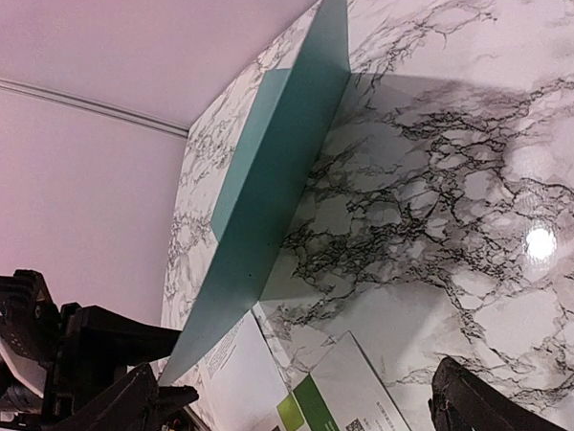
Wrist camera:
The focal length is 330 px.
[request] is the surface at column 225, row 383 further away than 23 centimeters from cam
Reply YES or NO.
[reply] YES
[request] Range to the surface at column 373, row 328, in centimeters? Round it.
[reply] Roughly 26 centimeters
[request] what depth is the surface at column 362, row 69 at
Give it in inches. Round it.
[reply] Roughly 13 inches
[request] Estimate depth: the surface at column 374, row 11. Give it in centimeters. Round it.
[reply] Roughly 33 centimeters
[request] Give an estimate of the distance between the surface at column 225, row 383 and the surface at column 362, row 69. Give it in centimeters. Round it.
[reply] Roughly 47 centimeters
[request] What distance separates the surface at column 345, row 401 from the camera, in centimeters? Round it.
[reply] Roughly 26 centimeters
